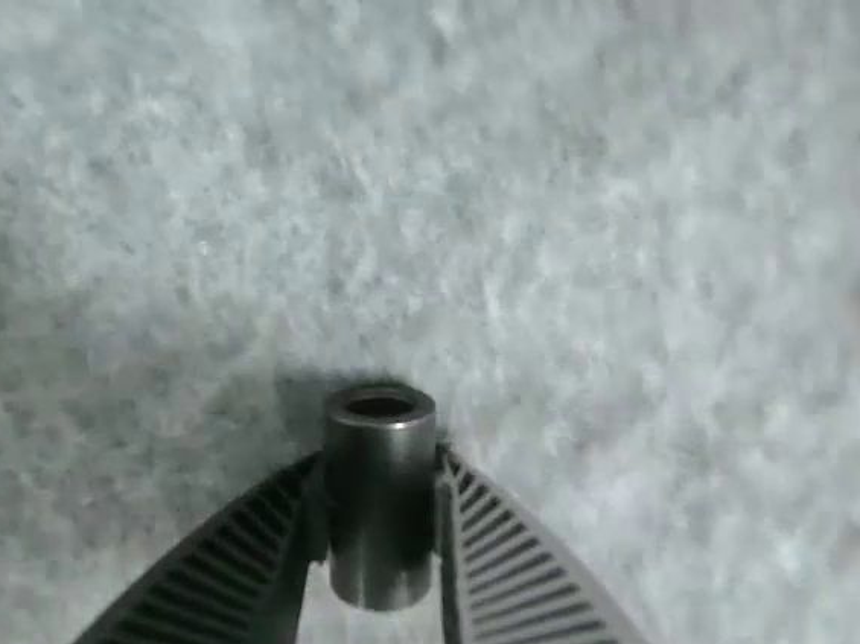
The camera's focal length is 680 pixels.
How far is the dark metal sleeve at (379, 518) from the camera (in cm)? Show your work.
True span ≈ 3.8 cm
Edges: (379, 379), (379, 611)
Span in the image = 611 − 379 = 232 px
Depth = focal length × true span / span in the image = 680 × 3.8 / 232 = 11.1 cm
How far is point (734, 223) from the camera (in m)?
0.101
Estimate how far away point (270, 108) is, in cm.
9.9
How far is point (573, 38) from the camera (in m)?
0.093
